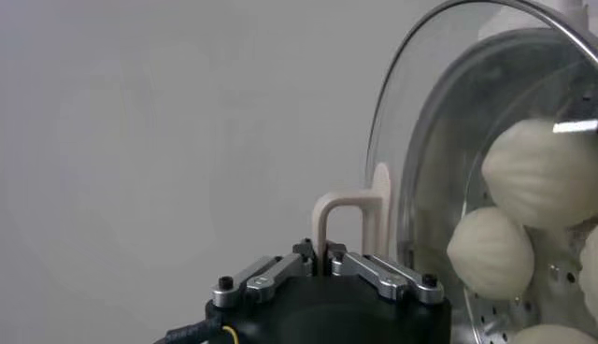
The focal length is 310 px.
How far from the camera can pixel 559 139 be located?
0.650 feet

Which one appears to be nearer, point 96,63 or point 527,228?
point 527,228

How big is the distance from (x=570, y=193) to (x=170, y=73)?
547 millimetres

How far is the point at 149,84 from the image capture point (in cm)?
52.4

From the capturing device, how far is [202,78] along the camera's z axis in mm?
520

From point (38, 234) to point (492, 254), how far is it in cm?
69.3

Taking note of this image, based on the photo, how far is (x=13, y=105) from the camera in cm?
53.7

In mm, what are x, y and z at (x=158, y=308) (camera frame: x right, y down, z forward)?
(-253, 235, 535)

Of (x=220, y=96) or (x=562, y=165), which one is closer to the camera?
(x=562, y=165)

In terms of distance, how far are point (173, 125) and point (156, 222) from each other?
17.1 centimetres

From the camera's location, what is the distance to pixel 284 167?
521mm

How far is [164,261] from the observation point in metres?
0.53

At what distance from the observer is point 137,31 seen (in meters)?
0.52

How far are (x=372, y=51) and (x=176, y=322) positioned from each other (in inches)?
22.68

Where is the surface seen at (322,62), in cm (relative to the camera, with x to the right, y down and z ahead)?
(3.5, -18.9, 51.4)

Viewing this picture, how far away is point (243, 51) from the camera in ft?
1.69

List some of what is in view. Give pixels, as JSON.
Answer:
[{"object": "lid", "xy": [411, 131]}]

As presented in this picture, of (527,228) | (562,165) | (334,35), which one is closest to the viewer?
(562,165)
